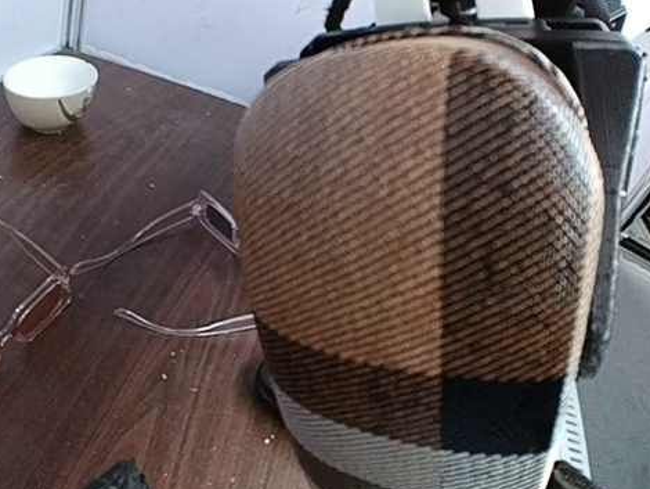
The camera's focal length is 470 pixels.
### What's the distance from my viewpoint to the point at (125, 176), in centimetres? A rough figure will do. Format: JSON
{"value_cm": 47}

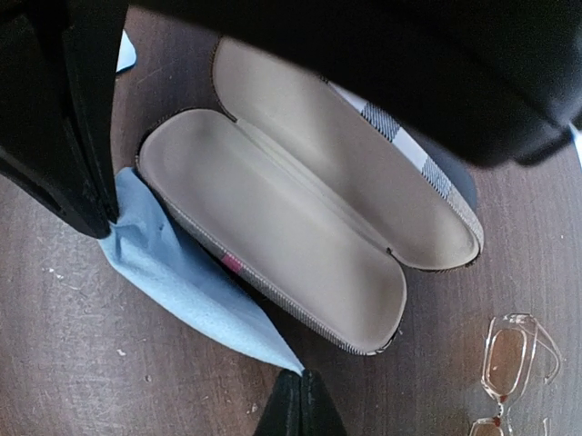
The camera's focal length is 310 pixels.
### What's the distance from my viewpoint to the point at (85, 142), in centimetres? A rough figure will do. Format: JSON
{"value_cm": 6}

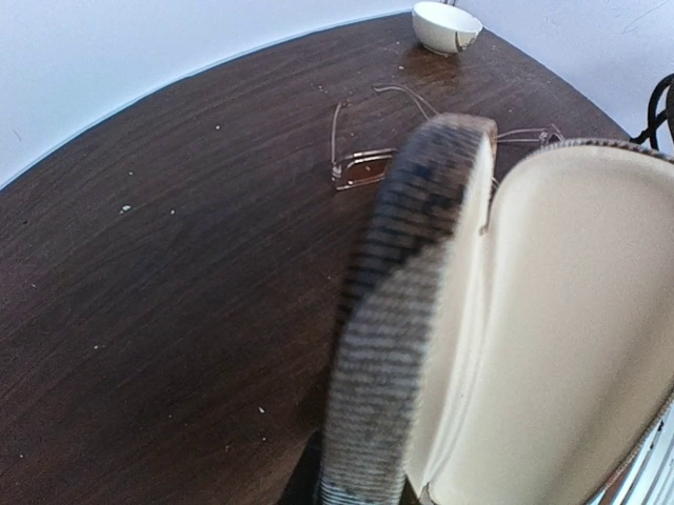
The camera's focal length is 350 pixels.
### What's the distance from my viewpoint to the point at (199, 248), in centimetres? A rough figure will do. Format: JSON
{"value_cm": 30}

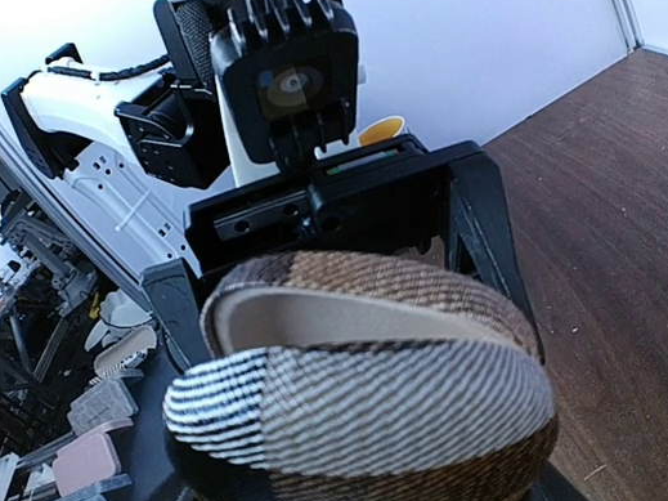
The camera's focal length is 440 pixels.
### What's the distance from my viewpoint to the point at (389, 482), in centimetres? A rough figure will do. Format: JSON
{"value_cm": 5}

